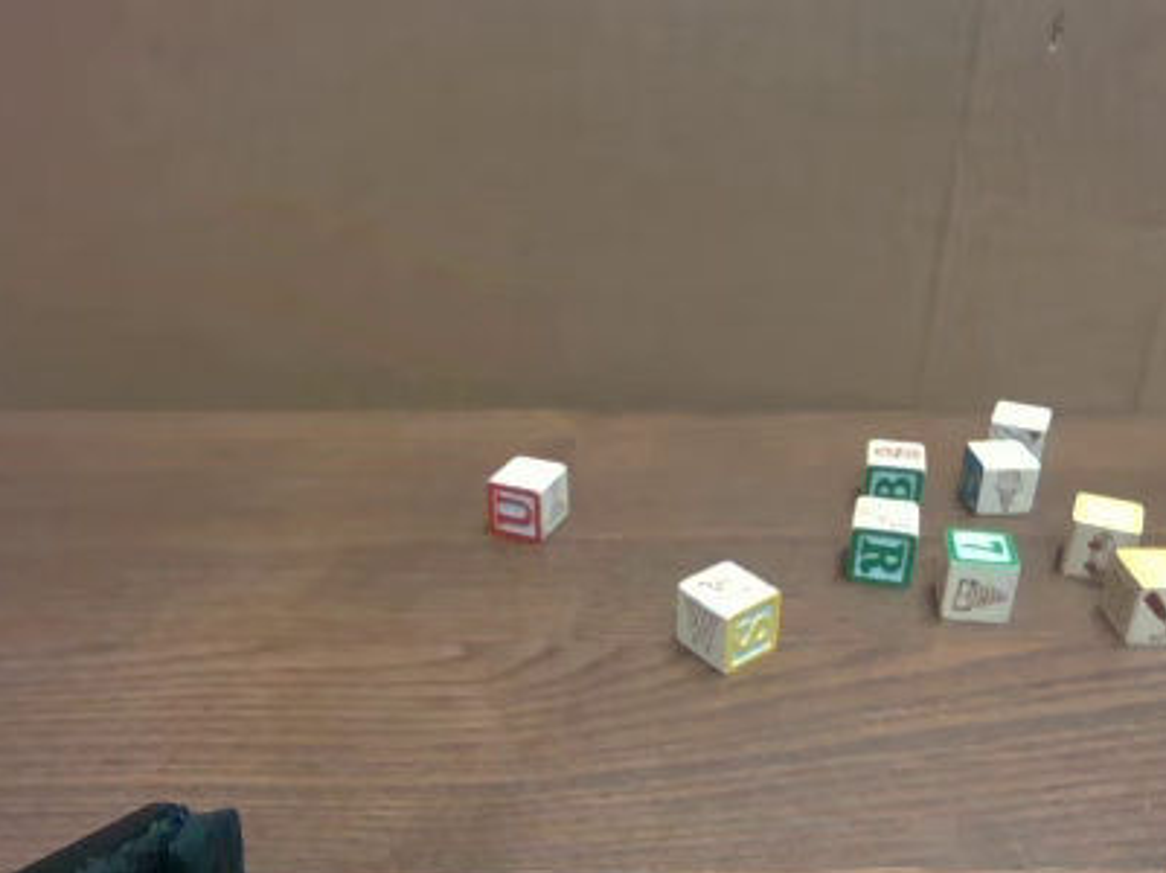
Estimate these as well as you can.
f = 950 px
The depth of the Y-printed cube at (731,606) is 38cm.
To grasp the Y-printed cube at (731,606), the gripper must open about 4cm.
